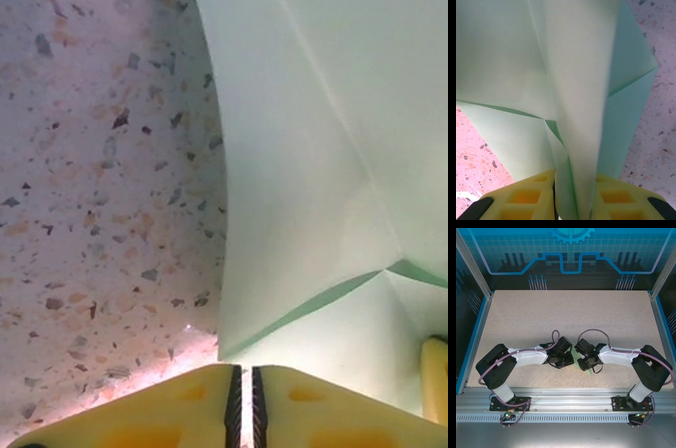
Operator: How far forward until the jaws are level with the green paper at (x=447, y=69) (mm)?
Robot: 30 mm
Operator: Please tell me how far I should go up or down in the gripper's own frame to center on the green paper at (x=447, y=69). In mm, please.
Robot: up: 49 mm
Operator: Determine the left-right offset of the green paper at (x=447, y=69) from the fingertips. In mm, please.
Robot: right: 36 mm
